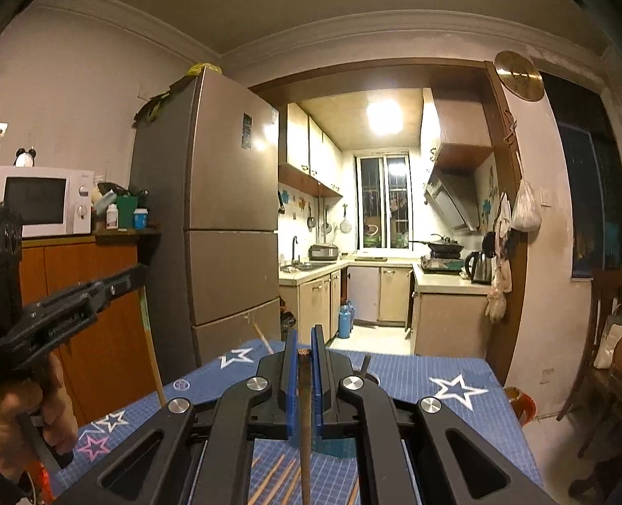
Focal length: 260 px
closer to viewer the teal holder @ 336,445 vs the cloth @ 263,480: cloth
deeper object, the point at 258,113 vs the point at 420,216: point at 420,216
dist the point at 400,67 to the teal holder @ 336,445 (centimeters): 169
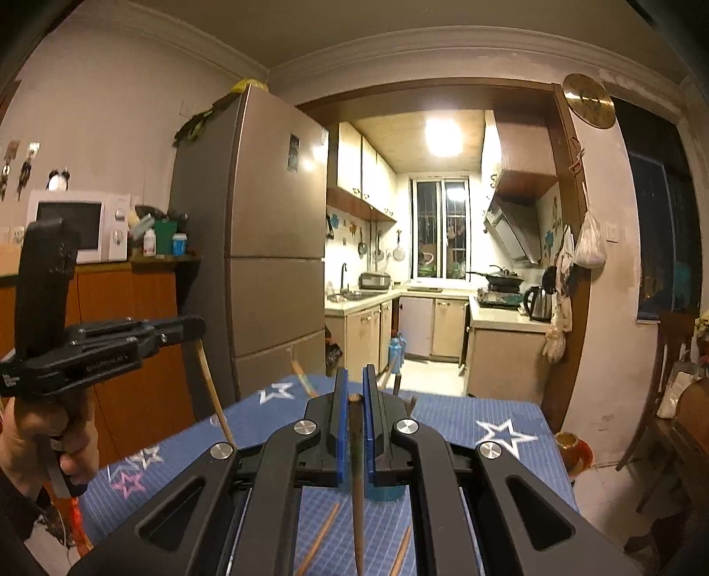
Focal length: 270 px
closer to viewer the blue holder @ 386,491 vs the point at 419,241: blue holder @ 386,491
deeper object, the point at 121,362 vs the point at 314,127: point at 314,127
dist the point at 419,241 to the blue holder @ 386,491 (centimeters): 342
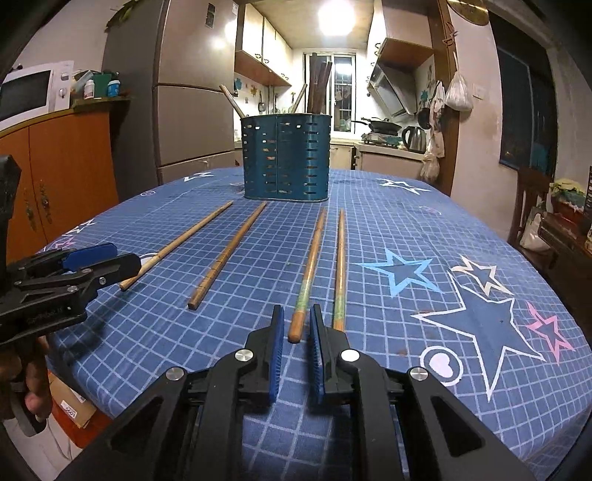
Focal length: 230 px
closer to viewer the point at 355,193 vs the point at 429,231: point at 429,231
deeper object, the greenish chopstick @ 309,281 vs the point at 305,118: point at 305,118
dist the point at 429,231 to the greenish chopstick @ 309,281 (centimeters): 20
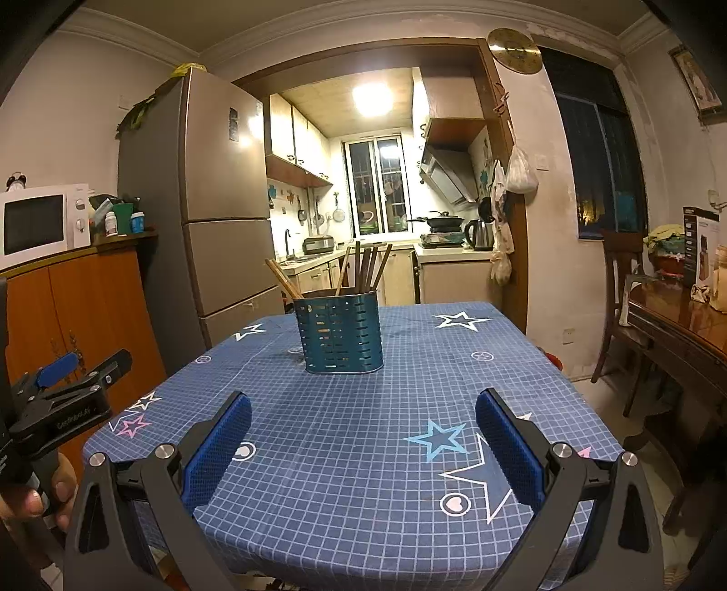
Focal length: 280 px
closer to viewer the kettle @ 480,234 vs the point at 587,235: point at 587,235
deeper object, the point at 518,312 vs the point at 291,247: point at 291,247
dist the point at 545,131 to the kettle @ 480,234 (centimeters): 81
